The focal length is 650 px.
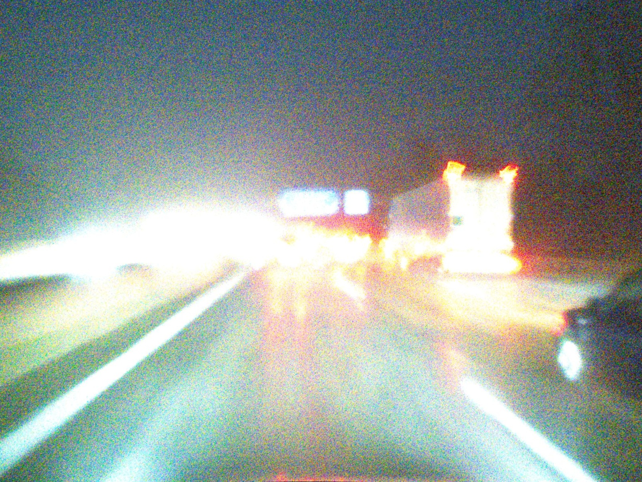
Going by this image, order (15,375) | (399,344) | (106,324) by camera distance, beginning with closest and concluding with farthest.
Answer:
(15,375), (399,344), (106,324)

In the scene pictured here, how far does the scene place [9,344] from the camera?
23.1 ft

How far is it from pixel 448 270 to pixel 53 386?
2025 cm

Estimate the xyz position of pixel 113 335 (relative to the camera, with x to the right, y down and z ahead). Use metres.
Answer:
(-3.29, 1.42, 10.21)

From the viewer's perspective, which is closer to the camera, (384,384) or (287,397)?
(287,397)

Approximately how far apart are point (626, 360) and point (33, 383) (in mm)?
5888

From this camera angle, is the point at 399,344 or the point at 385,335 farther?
the point at 385,335

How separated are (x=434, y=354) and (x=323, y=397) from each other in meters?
2.91

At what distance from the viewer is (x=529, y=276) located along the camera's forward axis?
25.1m

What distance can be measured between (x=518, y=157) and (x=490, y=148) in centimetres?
110

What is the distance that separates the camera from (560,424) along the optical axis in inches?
220

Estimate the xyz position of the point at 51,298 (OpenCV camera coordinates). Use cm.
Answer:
(-353, 72, 842)

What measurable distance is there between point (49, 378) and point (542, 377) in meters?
5.61

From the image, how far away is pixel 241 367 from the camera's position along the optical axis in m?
7.77

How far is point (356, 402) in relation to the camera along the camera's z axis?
629 cm

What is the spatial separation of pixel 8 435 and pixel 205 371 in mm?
2732

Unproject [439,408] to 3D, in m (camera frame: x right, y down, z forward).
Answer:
(1.07, 1.45, 5.91)

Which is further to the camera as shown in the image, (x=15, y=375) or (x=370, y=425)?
(x=15, y=375)

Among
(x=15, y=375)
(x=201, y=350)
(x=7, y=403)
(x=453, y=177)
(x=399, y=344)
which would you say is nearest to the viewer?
(x=7, y=403)

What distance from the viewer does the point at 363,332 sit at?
11.1 metres

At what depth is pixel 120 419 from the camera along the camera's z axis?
5.55 m

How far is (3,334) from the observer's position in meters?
6.95

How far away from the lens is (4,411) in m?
5.78
